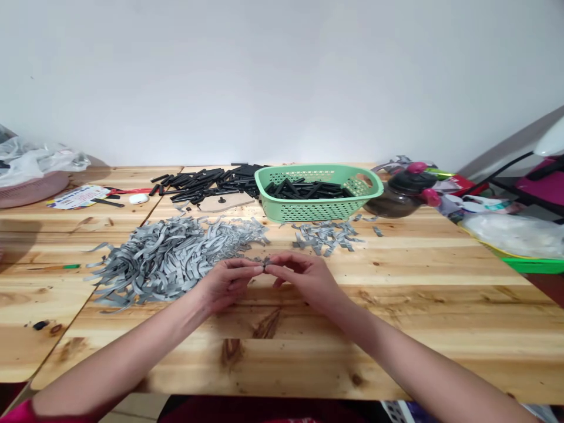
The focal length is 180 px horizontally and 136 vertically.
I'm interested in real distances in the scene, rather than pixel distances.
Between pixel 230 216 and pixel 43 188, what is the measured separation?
59.4 cm

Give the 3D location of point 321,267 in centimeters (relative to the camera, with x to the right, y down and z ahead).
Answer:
(5.4, 10.6, 28.0)

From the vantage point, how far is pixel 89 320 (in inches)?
9.65

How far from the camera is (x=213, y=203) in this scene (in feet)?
1.651

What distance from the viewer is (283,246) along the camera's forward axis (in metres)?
0.422

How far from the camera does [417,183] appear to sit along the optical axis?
0.455 metres

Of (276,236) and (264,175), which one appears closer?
(264,175)

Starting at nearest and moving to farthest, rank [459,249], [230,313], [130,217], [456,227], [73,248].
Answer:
1. [230,313]
2. [73,248]
3. [130,217]
4. [459,249]
5. [456,227]

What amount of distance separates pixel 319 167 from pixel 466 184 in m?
0.765

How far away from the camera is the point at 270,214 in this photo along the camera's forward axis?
0.460 m

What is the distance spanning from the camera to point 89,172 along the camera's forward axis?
24.22 inches

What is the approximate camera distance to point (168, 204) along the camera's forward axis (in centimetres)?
48.6

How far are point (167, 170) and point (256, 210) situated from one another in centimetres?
45.5

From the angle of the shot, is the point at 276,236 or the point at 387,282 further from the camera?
the point at 276,236

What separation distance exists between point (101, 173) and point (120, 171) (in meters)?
0.080

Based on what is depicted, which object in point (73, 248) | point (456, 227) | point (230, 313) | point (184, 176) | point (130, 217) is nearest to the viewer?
point (230, 313)

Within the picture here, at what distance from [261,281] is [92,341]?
282 millimetres

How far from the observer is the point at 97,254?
0.334 m

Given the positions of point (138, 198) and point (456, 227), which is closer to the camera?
point (138, 198)

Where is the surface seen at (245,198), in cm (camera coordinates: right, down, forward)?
(-11.4, -5.1, 53.7)

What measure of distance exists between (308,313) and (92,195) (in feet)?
2.437

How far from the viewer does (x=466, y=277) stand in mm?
422

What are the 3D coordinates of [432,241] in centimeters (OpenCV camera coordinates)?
(33.4, 9.0, 49.5)
